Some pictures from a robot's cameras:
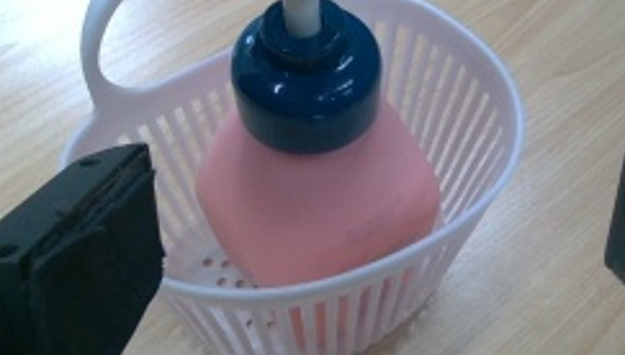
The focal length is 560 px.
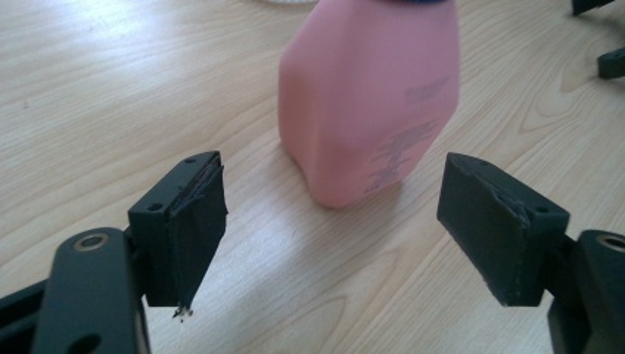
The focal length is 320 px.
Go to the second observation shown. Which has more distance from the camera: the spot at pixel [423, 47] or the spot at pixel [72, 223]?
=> The spot at pixel [72, 223]
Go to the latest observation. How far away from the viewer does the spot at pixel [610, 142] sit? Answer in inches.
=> 9.3 inches
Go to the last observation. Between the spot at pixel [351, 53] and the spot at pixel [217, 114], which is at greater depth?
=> The spot at pixel [217, 114]
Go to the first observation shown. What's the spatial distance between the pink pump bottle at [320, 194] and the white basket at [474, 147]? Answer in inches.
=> 3.0 inches
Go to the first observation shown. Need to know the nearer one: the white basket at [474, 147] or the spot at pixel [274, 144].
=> The spot at pixel [274, 144]
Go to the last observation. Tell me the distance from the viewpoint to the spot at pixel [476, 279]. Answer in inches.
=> 6.7 inches
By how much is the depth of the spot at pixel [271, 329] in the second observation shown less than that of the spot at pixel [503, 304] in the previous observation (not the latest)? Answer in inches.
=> 3.4 inches
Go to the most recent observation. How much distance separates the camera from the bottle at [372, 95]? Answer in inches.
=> 4.5 inches
